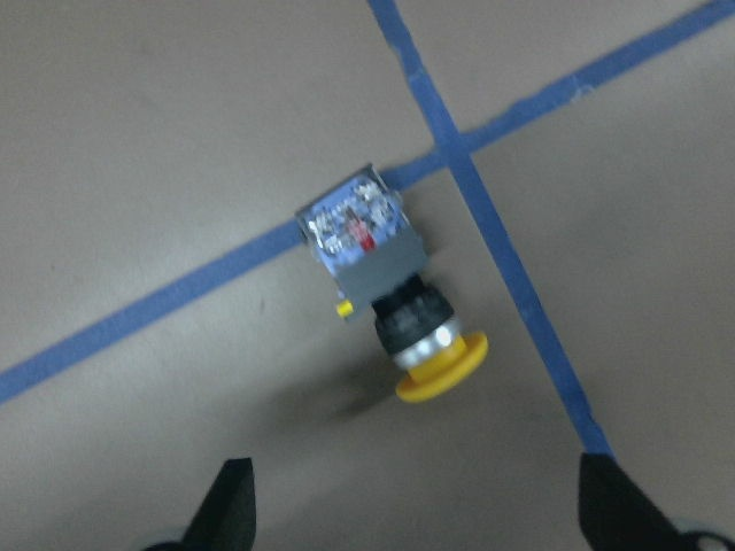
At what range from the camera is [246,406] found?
21.4 cm

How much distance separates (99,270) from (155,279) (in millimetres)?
21

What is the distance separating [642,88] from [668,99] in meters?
0.01

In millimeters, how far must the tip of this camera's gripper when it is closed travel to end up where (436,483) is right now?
70

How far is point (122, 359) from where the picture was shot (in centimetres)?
20.8

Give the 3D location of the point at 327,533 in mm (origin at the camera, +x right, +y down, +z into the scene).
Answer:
(-18, 105, 219)

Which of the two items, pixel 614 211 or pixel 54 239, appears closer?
pixel 54 239

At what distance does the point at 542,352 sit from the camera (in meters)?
0.23

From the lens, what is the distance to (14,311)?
0.20 meters

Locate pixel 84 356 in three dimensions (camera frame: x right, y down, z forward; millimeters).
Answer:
(-111, 31, 207)

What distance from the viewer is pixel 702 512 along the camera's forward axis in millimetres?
236

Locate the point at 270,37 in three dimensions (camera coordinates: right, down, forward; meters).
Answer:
(-0.039, -0.094, 0.209)

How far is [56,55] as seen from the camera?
201mm

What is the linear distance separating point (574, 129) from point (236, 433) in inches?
7.38

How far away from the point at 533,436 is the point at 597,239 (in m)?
0.09

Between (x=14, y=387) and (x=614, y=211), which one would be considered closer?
(x=14, y=387)

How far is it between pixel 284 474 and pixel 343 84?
0.522 ft

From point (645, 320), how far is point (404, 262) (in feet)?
0.39

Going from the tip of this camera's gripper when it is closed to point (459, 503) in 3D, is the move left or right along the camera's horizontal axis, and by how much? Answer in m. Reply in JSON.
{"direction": "right", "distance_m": 0.025}

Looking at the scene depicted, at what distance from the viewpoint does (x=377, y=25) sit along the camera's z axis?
0.699 ft

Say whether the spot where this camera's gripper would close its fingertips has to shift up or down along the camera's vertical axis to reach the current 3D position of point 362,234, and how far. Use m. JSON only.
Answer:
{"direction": "up", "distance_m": 0.072}

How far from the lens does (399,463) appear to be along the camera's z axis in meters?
0.22

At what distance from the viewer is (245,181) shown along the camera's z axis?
0.690ft

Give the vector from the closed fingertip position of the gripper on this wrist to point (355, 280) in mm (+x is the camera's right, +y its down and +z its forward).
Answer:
(-18, -56, 25)
